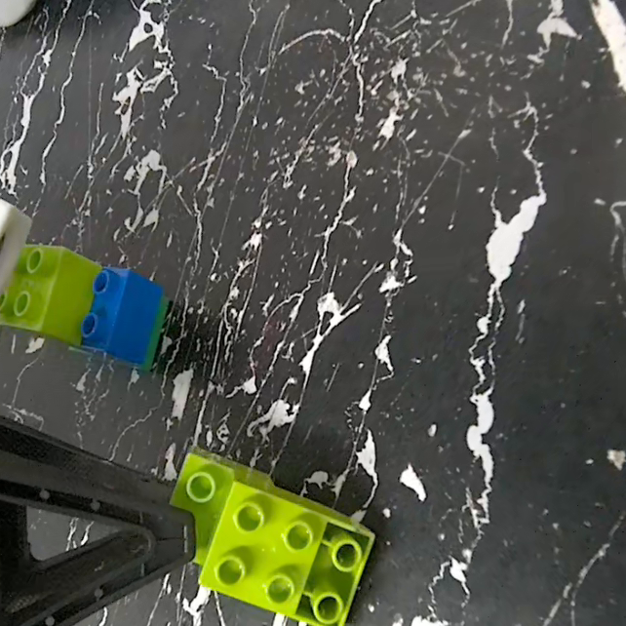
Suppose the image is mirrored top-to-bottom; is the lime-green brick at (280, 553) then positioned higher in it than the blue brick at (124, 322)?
yes
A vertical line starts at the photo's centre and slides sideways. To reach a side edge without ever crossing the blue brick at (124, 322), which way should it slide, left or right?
right
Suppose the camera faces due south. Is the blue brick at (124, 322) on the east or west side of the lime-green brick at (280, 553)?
east
